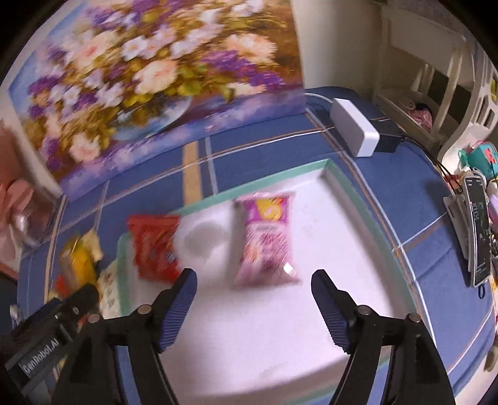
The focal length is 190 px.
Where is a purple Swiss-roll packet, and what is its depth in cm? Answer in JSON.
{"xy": [265, 240], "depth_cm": 17.2}
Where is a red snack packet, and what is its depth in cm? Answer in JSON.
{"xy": [154, 246], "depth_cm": 17.0}
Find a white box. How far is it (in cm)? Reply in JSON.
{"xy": [355, 131], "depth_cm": 23.1}
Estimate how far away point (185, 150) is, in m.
0.31
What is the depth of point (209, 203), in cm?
22.0
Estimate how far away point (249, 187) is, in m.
0.22
